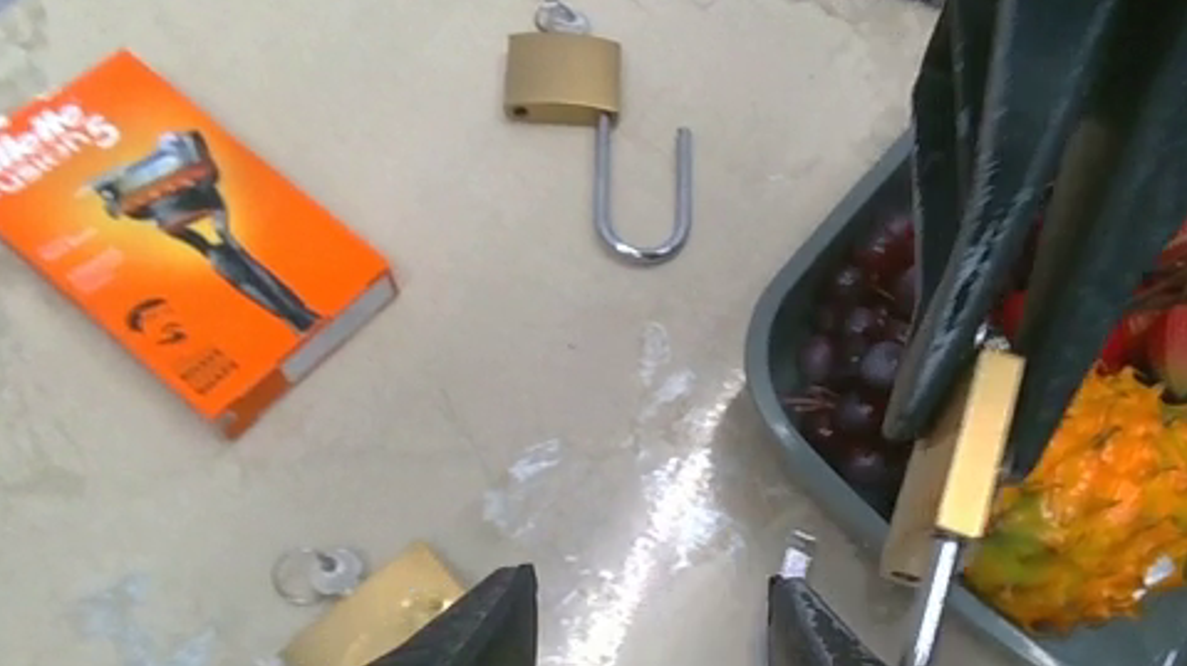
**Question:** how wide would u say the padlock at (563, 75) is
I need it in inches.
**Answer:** 2.2

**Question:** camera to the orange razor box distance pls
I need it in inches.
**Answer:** 16.3

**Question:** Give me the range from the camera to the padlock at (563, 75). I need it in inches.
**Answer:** 18.7

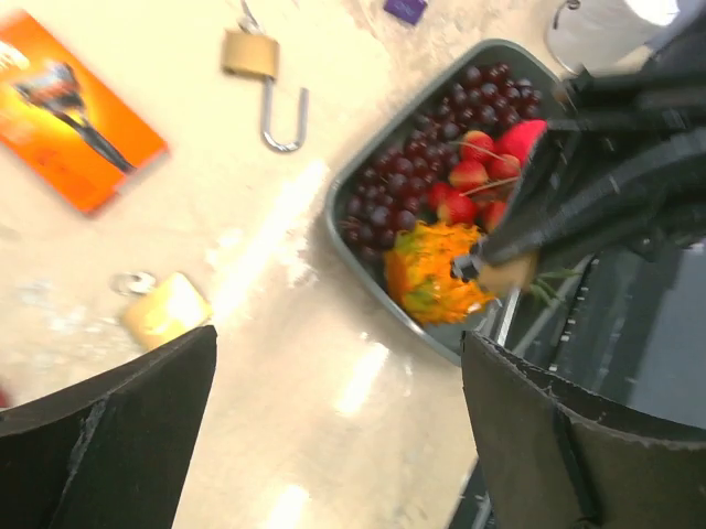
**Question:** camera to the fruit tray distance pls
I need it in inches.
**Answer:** 20.2

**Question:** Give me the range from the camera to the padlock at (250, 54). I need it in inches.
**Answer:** 18.0

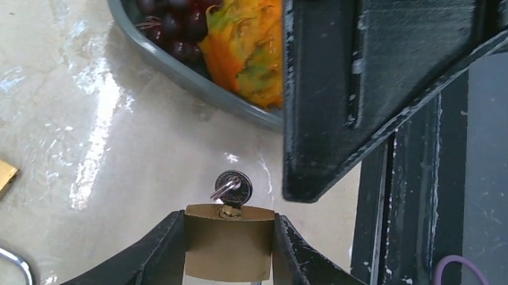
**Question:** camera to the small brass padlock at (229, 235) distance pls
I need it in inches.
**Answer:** 5.4

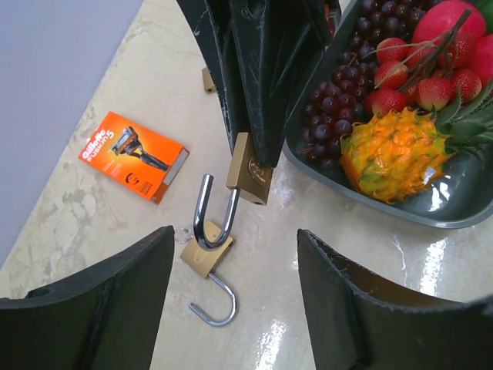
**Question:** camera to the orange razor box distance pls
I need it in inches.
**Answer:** 19.0

